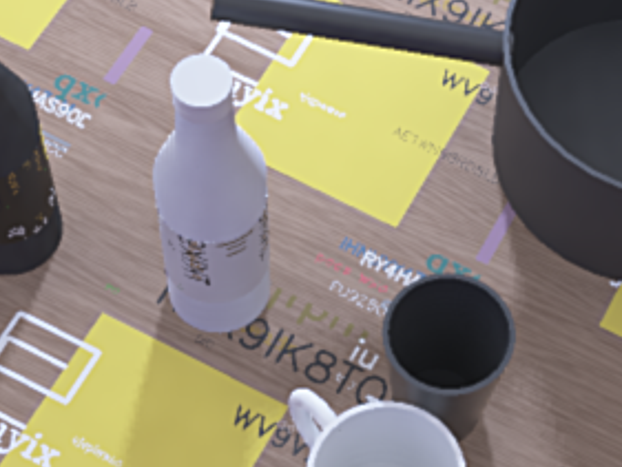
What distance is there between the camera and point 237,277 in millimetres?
1084

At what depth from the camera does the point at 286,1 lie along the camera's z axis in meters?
1.083

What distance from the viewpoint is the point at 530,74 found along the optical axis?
1220mm

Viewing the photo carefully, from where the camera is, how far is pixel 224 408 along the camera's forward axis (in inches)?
44.07

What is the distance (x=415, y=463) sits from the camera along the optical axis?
1.086 meters

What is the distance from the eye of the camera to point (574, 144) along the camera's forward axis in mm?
1196

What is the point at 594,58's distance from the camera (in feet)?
4.020

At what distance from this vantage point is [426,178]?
118.9 cm
